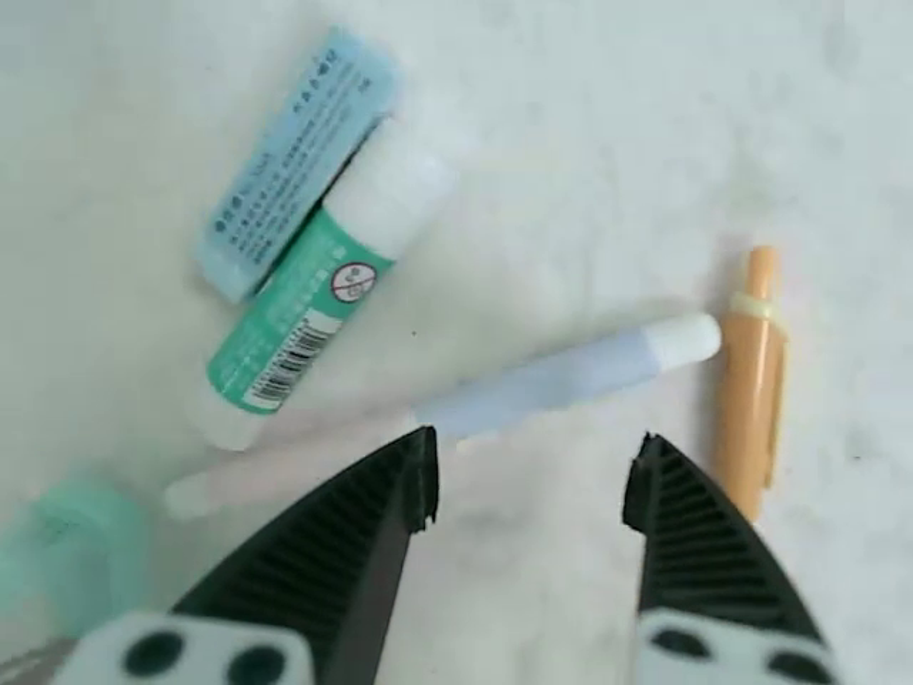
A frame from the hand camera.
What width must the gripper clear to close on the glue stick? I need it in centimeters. 1.8 cm
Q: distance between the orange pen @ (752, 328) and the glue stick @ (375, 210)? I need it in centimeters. 8.5 cm
